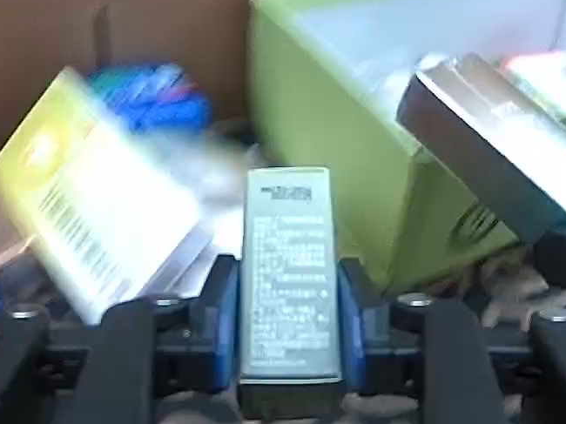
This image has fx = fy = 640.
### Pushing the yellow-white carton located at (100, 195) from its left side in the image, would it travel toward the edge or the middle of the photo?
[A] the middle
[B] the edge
[A] the middle

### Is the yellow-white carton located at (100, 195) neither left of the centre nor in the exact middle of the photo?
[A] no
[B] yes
[A] no

